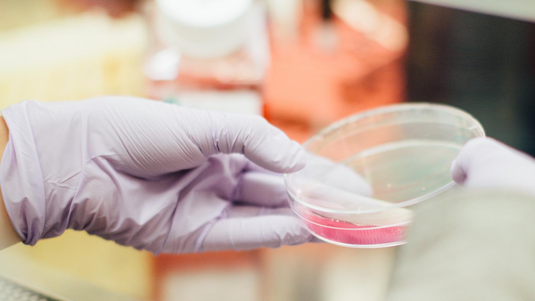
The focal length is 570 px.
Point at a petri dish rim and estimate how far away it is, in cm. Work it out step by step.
Position in the image: (372, 113)
Opposite edges: (289, 192), (470, 115)
Size in the image = √((470 − 289)² + (192 − 115)²) = 197 px
Real size ≈ 9.2 cm
Distance from the camera = focal length × real size ÷ size in the image = 570 × 9.2 ÷ 197 = 26.6 cm
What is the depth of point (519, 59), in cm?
32.6
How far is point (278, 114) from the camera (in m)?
0.360
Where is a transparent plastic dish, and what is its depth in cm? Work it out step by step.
Position in the image: (378, 171)
Opposite edges: (301, 217), (469, 114)
Size in the image = √((469 − 301)² + (217 − 114)²) = 197 px
Real size ≈ 9.2 cm
Distance from the camera = focal length × real size ÷ size in the image = 570 × 9.2 ÷ 197 = 26.6 cm
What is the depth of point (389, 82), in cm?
36.4
